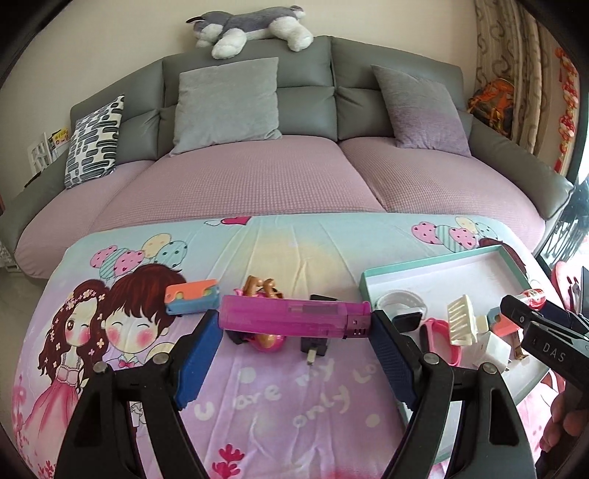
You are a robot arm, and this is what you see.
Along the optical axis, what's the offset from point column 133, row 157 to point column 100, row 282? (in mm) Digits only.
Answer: -506
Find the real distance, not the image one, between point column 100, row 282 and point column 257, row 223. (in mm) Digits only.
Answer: 291
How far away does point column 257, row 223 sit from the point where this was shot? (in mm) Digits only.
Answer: 372
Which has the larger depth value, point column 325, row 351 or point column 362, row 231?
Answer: point column 362, row 231
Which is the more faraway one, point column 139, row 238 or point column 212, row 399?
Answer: point column 139, row 238
